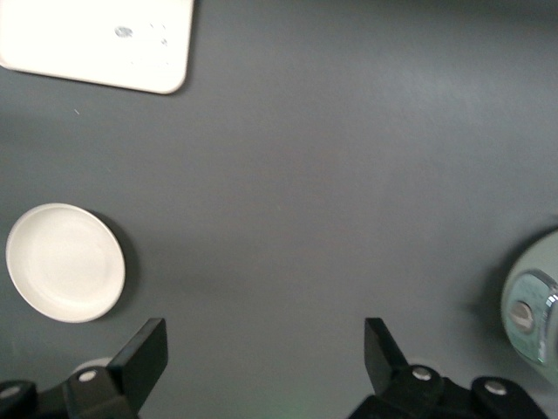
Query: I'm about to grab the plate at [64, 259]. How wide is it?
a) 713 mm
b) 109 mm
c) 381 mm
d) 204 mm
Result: d
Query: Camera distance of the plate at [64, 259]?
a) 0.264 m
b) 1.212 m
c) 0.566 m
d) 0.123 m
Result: c
